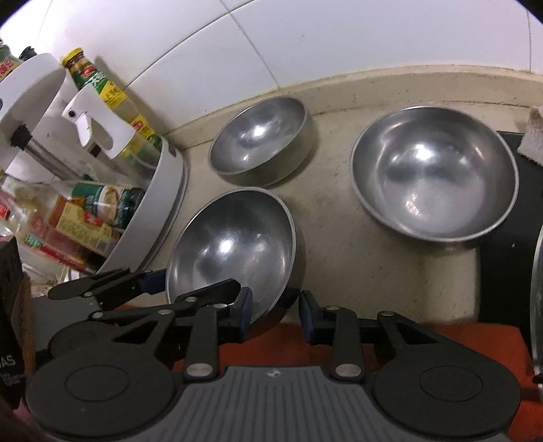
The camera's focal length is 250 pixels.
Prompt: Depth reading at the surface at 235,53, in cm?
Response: 25.8cm

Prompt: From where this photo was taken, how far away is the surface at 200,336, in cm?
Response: 7.1cm

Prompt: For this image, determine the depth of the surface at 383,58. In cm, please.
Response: 21.1cm

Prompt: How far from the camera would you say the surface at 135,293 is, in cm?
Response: 18.9cm

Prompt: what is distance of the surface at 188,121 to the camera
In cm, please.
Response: 39.3cm

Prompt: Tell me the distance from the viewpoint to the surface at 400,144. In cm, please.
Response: 16.6cm

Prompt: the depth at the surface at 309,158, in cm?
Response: 26.4cm

